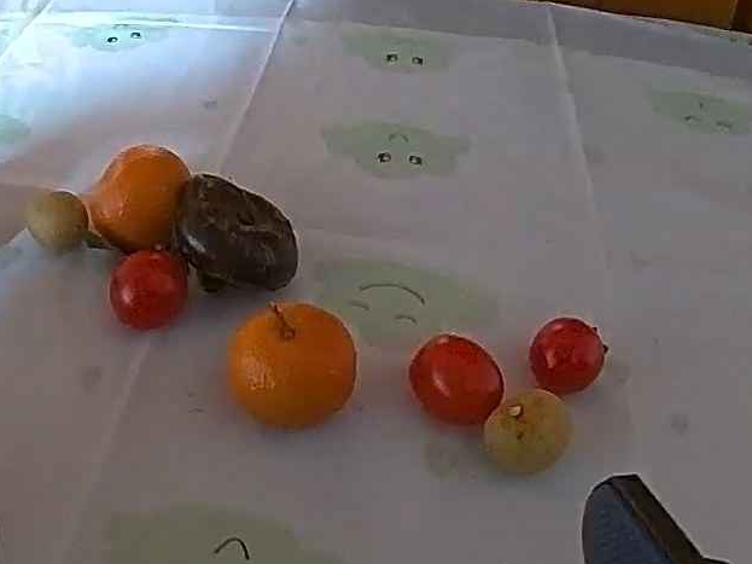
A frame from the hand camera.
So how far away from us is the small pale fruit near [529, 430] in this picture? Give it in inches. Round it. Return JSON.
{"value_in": 8}
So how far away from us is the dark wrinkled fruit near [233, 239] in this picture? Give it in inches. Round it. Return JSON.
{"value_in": 10}
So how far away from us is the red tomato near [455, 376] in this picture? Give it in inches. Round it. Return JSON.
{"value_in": 9}
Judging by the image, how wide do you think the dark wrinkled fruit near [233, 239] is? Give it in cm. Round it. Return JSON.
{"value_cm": 4}
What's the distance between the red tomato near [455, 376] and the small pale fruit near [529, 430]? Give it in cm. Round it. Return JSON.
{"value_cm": 3}
